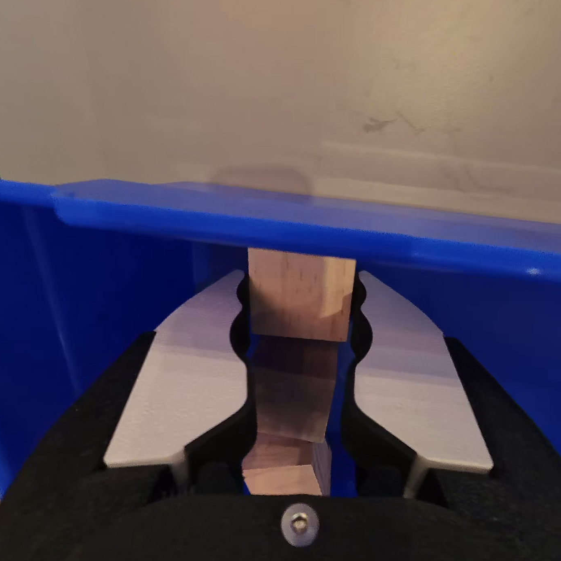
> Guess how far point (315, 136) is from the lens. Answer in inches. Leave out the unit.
5.4
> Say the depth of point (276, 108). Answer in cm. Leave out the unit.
13.7
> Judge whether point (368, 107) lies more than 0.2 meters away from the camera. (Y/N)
N.
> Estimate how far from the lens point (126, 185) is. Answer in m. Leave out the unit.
0.097
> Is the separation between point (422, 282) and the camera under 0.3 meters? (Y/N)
Y.
